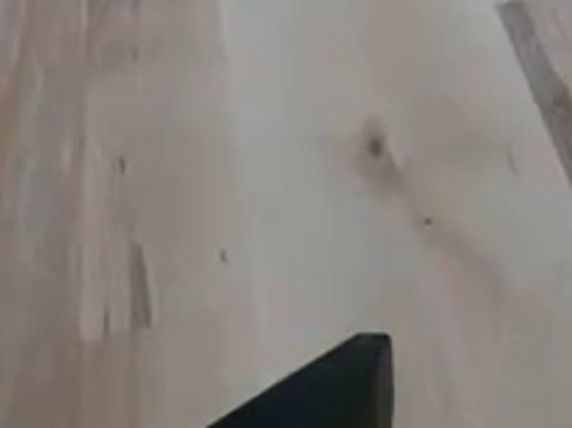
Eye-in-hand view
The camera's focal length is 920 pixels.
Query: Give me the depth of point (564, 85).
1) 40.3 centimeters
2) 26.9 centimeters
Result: 2) 26.9 centimeters
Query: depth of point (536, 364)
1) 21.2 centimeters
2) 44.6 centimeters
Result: 1) 21.2 centimeters
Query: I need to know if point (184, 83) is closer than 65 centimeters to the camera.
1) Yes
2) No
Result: 1) Yes
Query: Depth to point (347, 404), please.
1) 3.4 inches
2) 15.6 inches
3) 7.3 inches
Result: 1) 3.4 inches
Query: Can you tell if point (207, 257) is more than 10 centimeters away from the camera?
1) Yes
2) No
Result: 1) Yes
